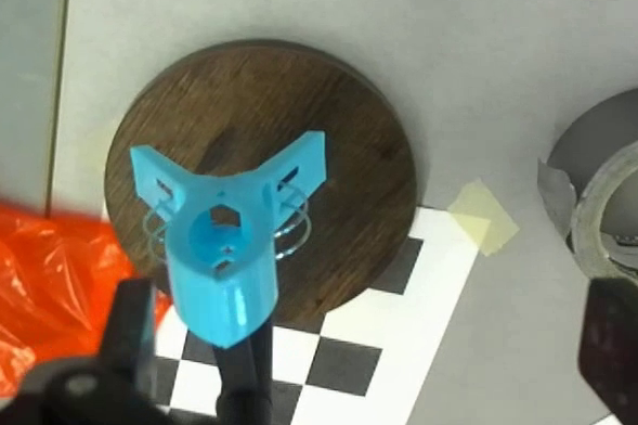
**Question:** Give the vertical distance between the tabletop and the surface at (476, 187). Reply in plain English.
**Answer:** Its height is 0.0 centimeters.

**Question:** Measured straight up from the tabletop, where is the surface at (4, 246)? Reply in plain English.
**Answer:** It's 1.7 centimeters up.

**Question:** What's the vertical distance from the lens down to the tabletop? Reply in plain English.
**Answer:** It's 38.9 centimeters up.

